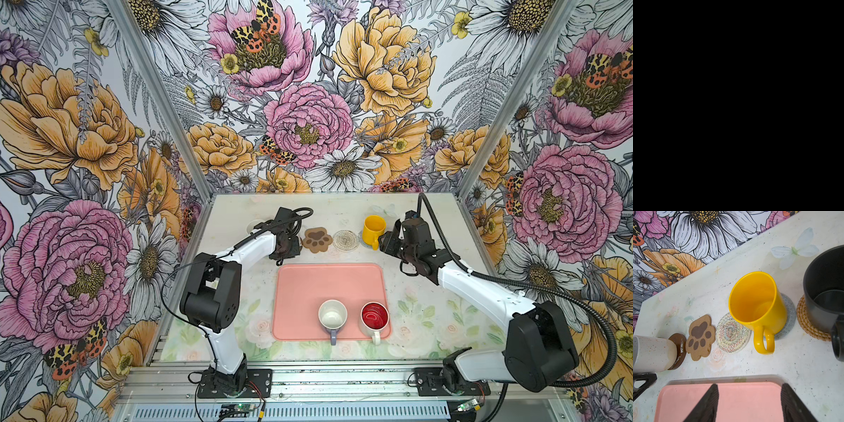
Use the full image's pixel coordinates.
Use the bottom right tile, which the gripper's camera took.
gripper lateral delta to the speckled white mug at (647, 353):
9.6 inches left
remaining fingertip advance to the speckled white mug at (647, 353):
6.5 inches
